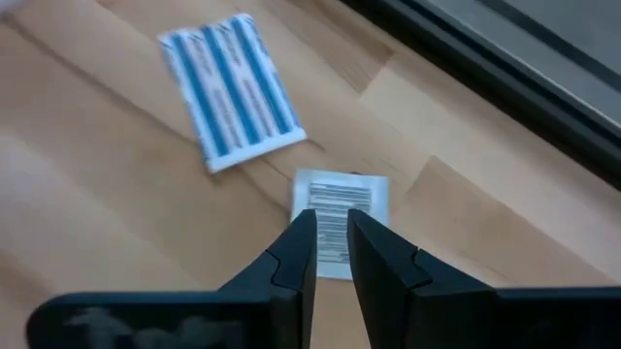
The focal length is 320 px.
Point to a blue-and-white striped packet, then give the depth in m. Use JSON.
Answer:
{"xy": [231, 89], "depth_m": 0.184}

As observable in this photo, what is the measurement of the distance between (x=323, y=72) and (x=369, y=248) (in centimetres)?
13.7

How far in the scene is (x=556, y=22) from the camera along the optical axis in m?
0.206

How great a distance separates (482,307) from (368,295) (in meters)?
0.048

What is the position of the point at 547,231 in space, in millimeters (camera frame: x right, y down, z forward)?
(139, 34, 183)

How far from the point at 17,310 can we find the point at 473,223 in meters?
0.236

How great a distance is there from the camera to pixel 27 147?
16.7 centimetres

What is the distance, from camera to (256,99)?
184 millimetres

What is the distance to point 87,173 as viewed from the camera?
16.7 centimetres

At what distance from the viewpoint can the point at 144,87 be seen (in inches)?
7.10

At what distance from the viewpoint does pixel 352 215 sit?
0.103 metres

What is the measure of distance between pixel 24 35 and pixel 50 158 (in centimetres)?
7.8

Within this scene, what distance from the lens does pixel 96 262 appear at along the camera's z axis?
0.516ft

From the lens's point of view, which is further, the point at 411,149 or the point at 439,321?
the point at 411,149

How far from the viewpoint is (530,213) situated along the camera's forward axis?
0.606 ft

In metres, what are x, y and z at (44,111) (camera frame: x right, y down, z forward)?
(-0.145, -0.034, 0.172)

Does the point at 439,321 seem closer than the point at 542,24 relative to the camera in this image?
Yes
